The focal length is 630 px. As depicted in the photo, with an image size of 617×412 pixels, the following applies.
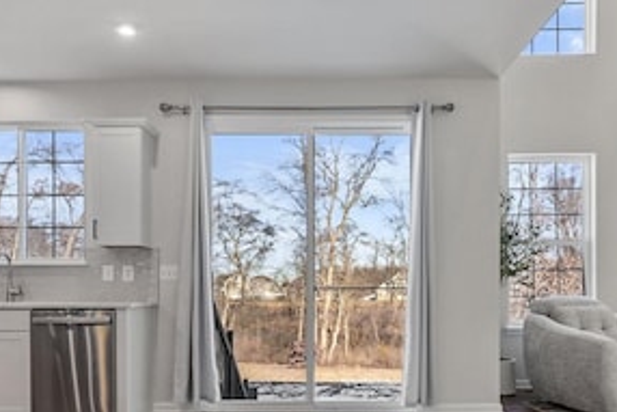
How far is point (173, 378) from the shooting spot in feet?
16.6

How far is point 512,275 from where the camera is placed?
615 centimetres

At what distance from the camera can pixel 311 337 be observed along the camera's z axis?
17.0 ft

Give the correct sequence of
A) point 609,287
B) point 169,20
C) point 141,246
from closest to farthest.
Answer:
point 169,20 → point 141,246 → point 609,287

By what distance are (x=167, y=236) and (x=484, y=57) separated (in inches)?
112

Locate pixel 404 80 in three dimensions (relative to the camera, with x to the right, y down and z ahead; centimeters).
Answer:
(78, -99, 534)

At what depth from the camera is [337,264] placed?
530cm

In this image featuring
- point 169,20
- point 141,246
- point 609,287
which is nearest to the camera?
point 169,20

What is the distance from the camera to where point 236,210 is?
5.37 m

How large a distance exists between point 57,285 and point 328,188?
2.39 m

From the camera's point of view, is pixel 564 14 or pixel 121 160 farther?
pixel 564 14

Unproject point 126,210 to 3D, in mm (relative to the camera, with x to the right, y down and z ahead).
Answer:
(-1424, 55, 4969)

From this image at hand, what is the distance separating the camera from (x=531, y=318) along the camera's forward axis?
5.76m

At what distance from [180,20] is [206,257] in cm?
181

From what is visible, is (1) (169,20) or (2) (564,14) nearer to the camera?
(1) (169,20)

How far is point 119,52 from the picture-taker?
4841 mm

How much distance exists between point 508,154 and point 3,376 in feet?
16.6

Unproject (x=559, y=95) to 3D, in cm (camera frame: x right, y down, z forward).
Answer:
(256, -108, 664)

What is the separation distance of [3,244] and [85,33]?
6.37 ft

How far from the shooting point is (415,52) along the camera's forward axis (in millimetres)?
4814

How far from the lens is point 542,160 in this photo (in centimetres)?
666

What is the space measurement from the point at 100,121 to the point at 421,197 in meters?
2.59
